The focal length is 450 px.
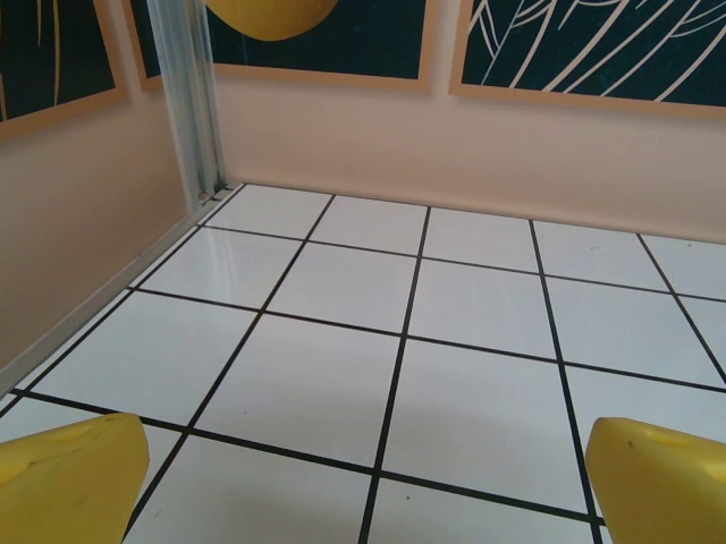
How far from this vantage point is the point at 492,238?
0.413m

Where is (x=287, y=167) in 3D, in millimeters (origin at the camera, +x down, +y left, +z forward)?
(-124, 84, 515)

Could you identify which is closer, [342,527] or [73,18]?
[342,527]

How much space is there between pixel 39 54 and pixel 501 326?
1.250 ft

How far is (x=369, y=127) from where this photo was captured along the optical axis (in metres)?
0.473

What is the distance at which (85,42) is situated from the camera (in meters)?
0.353

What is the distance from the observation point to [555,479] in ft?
0.712

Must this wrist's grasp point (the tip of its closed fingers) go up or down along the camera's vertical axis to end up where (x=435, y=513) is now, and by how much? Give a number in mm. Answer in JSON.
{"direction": "down", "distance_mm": 74}

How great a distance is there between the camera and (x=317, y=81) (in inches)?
18.13

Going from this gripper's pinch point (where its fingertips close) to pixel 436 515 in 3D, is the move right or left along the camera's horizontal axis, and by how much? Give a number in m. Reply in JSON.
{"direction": "right", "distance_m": 0.033}

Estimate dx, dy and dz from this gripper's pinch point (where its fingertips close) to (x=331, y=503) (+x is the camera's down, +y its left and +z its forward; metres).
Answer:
(0.071, 0.015, 0.110)

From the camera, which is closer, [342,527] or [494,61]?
[342,527]

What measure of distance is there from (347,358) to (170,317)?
0.420ft

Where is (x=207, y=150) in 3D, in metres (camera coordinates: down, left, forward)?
(-0.138, 0.170, 0.493)

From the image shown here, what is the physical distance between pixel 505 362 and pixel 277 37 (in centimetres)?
37.9

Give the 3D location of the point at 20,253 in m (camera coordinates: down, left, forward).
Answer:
(-0.015, 0.237, 0.309)

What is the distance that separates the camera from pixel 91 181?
369 millimetres

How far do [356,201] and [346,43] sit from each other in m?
0.153

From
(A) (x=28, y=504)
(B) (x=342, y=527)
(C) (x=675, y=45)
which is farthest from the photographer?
(C) (x=675, y=45)

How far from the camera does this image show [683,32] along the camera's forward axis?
37.4 cm

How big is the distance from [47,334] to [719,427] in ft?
1.320

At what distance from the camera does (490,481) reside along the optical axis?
215 mm

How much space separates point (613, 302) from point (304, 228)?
26.5cm

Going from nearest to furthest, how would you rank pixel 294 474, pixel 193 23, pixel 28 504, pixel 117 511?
pixel 28 504
pixel 117 511
pixel 294 474
pixel 193 23

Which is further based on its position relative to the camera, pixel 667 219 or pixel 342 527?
pixel 667 219

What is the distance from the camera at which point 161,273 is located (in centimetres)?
35.1

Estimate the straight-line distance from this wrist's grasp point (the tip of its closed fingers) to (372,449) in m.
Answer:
0.145
